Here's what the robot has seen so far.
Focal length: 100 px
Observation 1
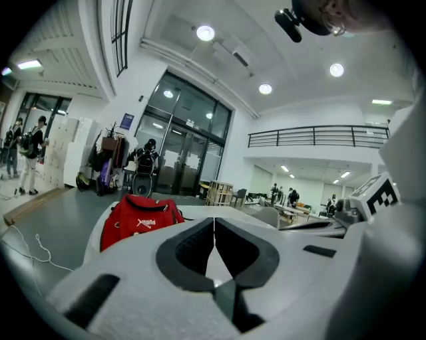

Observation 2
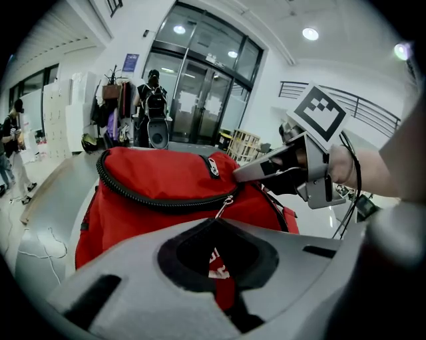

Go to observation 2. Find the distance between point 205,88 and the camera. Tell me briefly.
In camera coordinates, point 205,88 has a depth of 2.46 m.
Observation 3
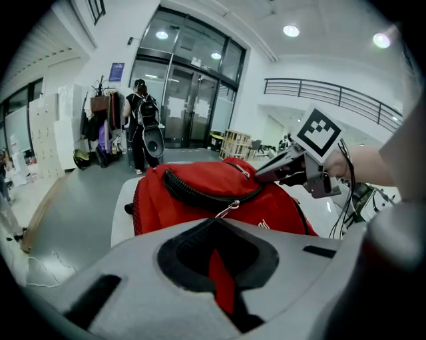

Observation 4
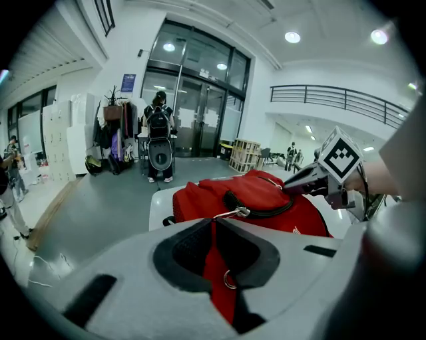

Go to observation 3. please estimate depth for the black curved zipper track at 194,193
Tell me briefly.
The black curved zipper track at 194,193 appears at a camera distance of 0.12 m.
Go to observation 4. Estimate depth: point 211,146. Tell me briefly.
From where the picture was taken, point 211,146 is about 3.55 m away.
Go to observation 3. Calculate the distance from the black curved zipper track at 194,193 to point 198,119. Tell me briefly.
The 3D distance between the black curved zipper track at 194,193 and point 198,119 comes to 3.39 m.
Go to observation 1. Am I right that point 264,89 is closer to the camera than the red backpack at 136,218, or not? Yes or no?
No.
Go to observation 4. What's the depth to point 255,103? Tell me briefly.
From where the picture was taken, point 255,103 is about 3.35 m away.
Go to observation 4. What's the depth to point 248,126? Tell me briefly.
The distance from the camera to point 248,126 is 3.62 m.
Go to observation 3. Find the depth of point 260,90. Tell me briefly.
The distance between the lens and point 260,90 is 3.39 m.
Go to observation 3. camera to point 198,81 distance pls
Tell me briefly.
In camera coordinates, point 198,81 has a depth of 2.40 m.
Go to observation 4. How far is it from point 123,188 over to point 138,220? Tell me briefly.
Straight-line distance, point 123,188 to point 138,220: 0.74 m.
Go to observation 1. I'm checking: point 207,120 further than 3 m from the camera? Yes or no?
Yes.
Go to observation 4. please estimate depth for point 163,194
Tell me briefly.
Point 163,194 lies at roughly 0.31 m from the camera.
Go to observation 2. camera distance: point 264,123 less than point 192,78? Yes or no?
No.
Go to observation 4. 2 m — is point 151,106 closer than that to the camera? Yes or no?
Yes.
